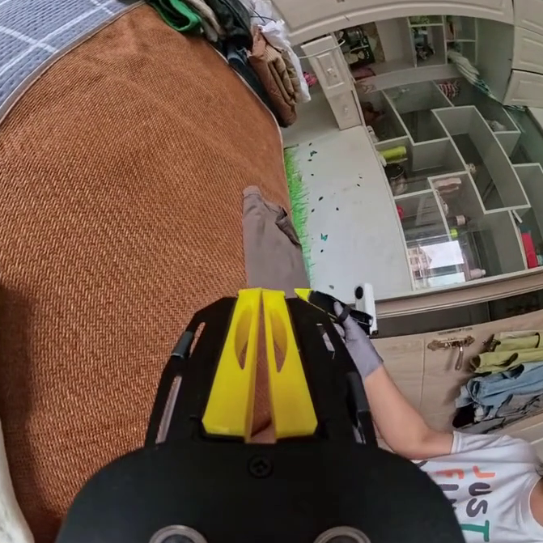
Comparing how far the spot at column 126, row 355 and the spot at column 351, row 118 are from the camera, the farther is the spot at column 351, row 118.
Of the two, the spot at column 456, row 362 and the spot at column 321, row 184, the one nearest the camera is the spot at column 456, row 362.
Comparing the spot at column 366, row 263 and the spot at column 315, row 239, the smaller distance from the camera belongs to the spot at column 366, row 263.
Seen from the camera, the spot at column 417, row 205 lies at a depth of 2.58 m.
The segment joining the spot at column 366, row 263 and the spot at column 315, row 239 has a length of 0.75 m.
